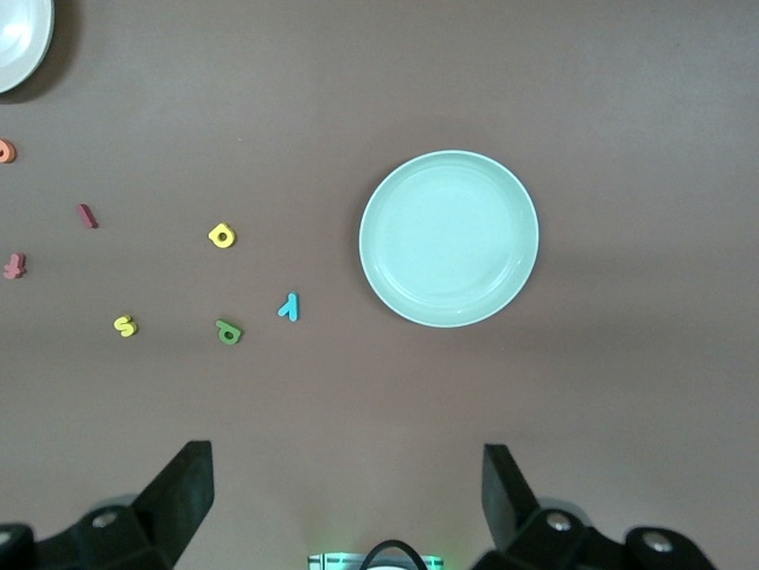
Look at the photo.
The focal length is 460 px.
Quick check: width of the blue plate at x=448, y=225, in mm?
197 mm

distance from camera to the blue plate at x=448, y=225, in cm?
52.5 cm

